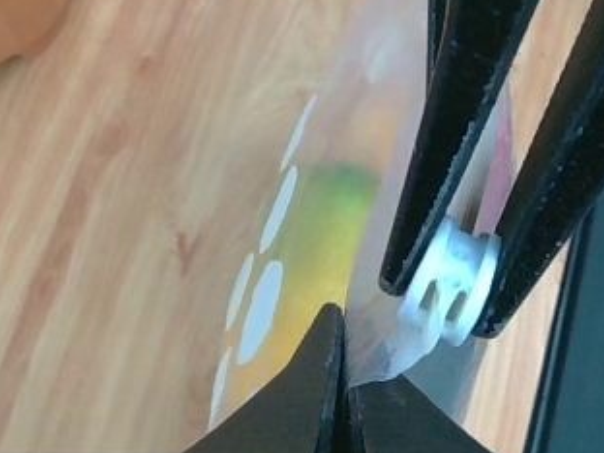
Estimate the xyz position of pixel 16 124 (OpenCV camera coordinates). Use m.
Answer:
(-0.154, -0.055, 0.419)

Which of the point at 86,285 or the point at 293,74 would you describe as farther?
the point at 293,74

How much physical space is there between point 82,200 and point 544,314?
0.847 ft

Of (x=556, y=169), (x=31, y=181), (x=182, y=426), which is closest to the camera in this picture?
(x=556, y=169)

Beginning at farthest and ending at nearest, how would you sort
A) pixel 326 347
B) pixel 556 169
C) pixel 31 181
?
pixel 31 181 > pixel 326 347 > pixel 556 169

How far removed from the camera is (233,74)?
432 mm

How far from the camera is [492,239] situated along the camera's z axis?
0.093 meters

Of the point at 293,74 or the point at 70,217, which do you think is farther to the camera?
the point at 293,74

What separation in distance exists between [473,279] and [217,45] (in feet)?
1.201

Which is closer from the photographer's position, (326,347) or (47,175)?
(326,347)

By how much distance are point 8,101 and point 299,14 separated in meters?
0.169

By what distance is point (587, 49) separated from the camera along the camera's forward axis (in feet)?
0.261

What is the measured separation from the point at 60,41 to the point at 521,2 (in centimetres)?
39.7

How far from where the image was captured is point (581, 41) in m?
0.083

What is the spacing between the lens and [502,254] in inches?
3.66

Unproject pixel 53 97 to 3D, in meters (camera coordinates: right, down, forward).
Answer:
(-0.136, -0.071, 0.424)

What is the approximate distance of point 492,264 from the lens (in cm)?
9.3

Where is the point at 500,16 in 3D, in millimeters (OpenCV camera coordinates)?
(21, -22, 77)

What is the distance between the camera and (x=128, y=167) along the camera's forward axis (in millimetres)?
416

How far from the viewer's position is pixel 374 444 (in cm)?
8.3

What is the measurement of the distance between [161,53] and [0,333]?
17.4 centimetres

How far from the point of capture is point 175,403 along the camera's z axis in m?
0.388
